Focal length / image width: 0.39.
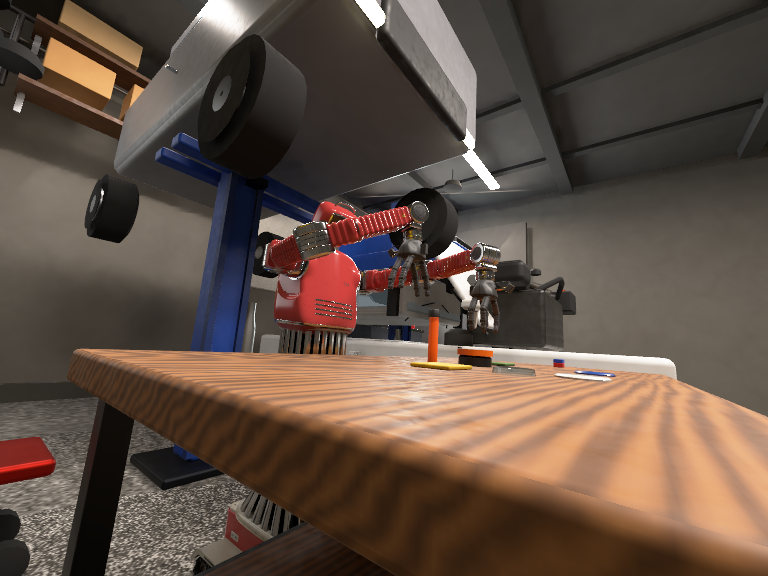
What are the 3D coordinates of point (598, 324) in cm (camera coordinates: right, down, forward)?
(412.7, 70.2, 617.1)

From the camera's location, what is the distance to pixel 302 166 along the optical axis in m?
2.82

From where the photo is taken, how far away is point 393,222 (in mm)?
947

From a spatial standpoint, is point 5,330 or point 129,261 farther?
point 129,261

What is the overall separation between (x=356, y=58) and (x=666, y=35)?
13.440ft

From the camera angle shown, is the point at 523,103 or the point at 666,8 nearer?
the point at 666,8

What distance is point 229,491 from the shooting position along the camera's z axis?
74.12 inches

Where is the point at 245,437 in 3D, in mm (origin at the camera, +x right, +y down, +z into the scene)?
(-98, 106, 227)

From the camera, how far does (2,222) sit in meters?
3.58

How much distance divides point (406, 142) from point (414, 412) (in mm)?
2468

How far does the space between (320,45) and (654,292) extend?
673.8 cm

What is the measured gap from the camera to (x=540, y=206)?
7223mm

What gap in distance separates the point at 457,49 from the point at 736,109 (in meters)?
4.93

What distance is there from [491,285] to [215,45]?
2219mm

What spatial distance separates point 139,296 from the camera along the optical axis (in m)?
4.55

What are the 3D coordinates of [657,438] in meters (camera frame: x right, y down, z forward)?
(0.167, 0.092, 0.196)

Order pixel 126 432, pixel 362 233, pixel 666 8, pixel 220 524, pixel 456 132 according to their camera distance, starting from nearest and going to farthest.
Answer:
pixel 126 432, pixel 362 233, pixel 220 524, pixel 456 132, pixel 666 8

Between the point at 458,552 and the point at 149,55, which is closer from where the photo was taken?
the point at 458,552

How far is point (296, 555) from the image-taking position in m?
0.78

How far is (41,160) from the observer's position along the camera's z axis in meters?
3.85

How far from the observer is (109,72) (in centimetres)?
371.3

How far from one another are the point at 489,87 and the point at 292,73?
404.6 centimetres

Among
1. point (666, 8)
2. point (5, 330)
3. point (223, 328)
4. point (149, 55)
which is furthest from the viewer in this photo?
point (149, 55)
